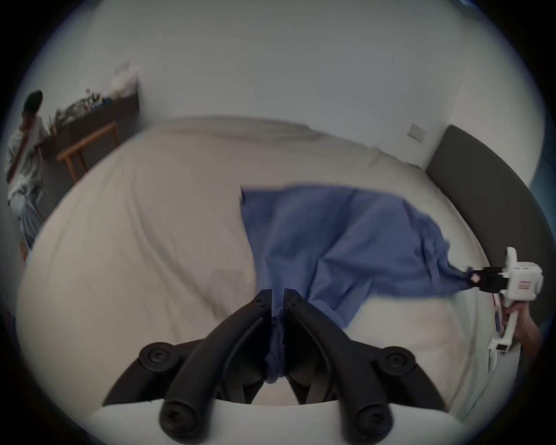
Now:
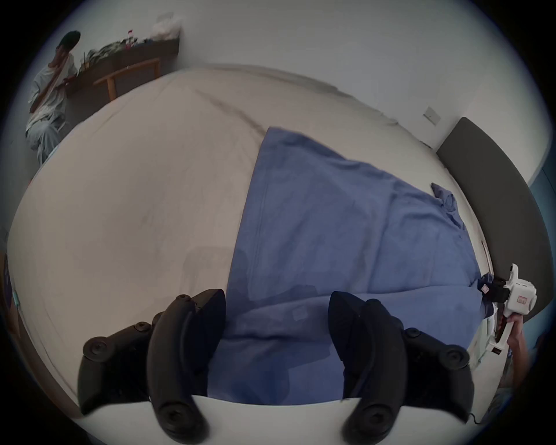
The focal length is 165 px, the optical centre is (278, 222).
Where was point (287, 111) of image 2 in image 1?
[217, 232]
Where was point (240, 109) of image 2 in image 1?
[154, 249]
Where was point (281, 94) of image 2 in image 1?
[221, 178]
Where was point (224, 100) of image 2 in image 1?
[143, 224]
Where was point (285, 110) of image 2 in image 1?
[213, 231]
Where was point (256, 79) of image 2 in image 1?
[201, 148]
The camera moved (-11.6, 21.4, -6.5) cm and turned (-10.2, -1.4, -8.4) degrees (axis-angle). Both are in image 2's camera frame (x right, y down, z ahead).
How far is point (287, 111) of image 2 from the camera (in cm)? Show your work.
Match in image 1: (217, 232)
Lens distortion: too large to triangulate
Estimated depth ~ 32.8 cm
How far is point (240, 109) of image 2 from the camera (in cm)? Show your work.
Match in image 1: (154, 249)
Lens distortion: too large to triangulate
Estimated depth ~ 28.7 cm
